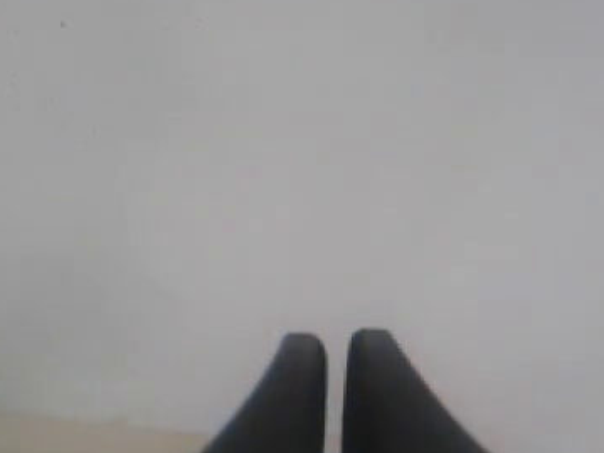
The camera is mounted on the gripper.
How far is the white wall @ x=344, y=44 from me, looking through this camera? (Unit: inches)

25.8in.

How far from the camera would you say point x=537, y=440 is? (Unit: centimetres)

94.1cm.

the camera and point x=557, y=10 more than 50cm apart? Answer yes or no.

Yes.

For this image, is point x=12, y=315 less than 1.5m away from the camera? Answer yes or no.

Yes.

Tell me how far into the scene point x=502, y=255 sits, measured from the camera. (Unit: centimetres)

79.6cm.

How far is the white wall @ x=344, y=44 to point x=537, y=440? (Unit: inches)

21.1in.

